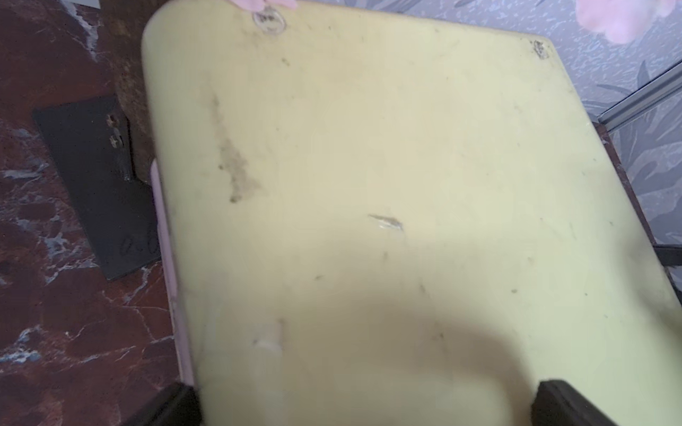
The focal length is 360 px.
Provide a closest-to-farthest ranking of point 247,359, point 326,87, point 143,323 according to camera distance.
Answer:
point 247,359, point 326,87, point 143,323

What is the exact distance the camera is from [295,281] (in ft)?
0.282

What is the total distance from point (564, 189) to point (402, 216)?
79 mm

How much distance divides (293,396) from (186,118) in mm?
69

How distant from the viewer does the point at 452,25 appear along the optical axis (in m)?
0.144

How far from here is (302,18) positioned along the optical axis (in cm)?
11.6

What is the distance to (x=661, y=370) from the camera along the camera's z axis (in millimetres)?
121

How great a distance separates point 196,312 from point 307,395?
30 millimetres

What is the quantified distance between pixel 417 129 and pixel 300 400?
0.271 ft

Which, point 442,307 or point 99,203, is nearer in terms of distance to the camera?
point 442,307

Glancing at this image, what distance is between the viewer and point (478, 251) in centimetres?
10.8

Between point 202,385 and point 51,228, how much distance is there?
262 millimetres

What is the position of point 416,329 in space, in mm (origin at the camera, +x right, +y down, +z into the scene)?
(19, 28, 91)

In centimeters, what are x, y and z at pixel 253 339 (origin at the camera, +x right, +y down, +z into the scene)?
(-1.8, 2.5, 7.9)

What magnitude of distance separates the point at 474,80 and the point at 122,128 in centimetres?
22.5

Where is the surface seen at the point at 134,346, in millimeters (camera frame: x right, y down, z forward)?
(-142, 87, 263)

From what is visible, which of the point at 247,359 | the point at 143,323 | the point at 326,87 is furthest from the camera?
the point at 143,323

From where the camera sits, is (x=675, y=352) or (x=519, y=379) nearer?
(x=519, y=379)

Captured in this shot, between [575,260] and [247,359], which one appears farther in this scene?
[575,260]

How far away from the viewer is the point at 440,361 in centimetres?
8.9

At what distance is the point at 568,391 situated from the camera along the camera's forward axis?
0.083 meters

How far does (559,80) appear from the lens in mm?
165

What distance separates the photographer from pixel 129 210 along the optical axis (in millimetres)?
290
